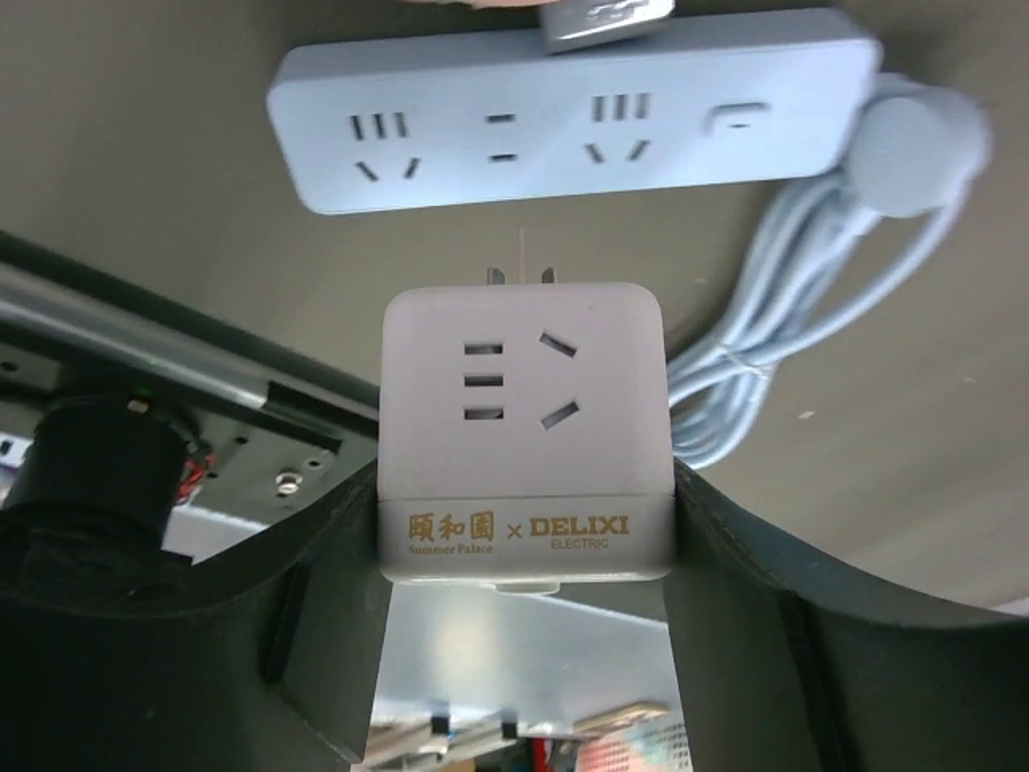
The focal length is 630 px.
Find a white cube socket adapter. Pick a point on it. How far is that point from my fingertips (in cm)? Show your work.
Where the fingertips would meet: pixel (526, 468), depth ≈ 14.9 cm
White cube socket adapter: pixel (526, 478), depth ≈ 11.5 cm
Forward = object depth - fingertip depth = 11.5 - 14.9 = -3.4 cm
Right of the fingertips ≈ 0.0 cm
Down from the fingertips ≈ -0.2 cm
Distance = √(forward² + right² + down²) = √((-3.4)² + 0.0² + (-0.2)²) = 3.4 cm
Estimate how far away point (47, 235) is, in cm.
22.9
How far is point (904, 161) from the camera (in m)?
0.189
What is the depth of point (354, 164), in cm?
18.8
